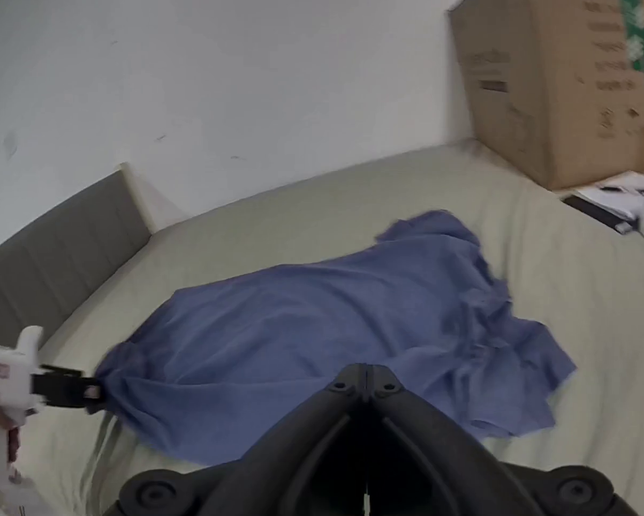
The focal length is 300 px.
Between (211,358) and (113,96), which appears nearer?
(211,358)

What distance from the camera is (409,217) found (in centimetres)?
58.6

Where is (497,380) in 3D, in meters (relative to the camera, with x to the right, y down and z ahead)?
(0.156, 0.115, 0.233)

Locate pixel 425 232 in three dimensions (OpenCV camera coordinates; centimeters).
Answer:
(16.5, -4.0, 46.5)

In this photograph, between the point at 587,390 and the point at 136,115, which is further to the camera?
the point at 136,115

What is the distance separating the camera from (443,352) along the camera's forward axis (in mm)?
286

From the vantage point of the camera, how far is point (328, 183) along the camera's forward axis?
3.300ft

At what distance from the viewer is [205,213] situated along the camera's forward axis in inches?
51.42

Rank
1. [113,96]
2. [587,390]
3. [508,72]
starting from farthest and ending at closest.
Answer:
[113,96] > [508,72] > [587,390]

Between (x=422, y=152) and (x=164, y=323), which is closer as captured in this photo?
(x=164, y=323)

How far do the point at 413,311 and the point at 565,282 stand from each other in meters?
0.203

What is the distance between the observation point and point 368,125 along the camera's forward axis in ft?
3.427

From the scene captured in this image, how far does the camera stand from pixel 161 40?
3.134ft

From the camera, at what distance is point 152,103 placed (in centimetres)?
110.4

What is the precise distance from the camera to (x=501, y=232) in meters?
0.434

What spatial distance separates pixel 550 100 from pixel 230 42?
1085 millimetres

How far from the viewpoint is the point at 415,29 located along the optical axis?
0.827 meters

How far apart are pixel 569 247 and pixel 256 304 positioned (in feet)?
1.612

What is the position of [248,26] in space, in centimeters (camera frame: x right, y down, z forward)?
(-30.6, -84.8, 90.4)

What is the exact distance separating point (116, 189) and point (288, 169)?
2.687ft

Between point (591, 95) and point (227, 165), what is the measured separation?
124.4cm

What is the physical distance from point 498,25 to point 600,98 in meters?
0.289

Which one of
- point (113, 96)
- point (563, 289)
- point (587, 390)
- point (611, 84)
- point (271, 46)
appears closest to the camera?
point (587, 390)
